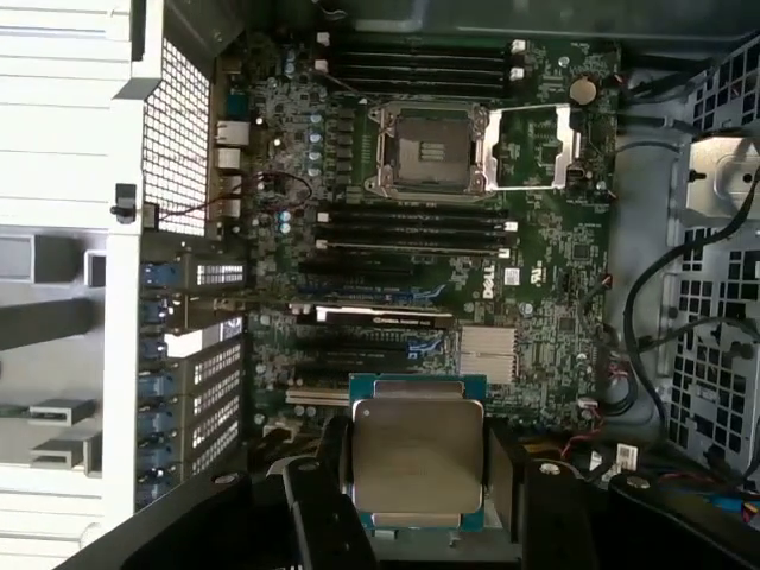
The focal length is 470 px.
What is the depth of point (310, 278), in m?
0.38
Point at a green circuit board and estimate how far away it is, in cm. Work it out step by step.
Position in the image: (349, 244)
Edge pixels: (249, 234), (607, 234)
Size in pixels = 607 - 249 = 358 px
Actual size ≈ 28.4 cm
Depth = focal length * actual size / size in pixels = 470 * 28.4 / 358 = 37.3 cm
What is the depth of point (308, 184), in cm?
37.0
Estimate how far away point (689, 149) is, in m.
0.29
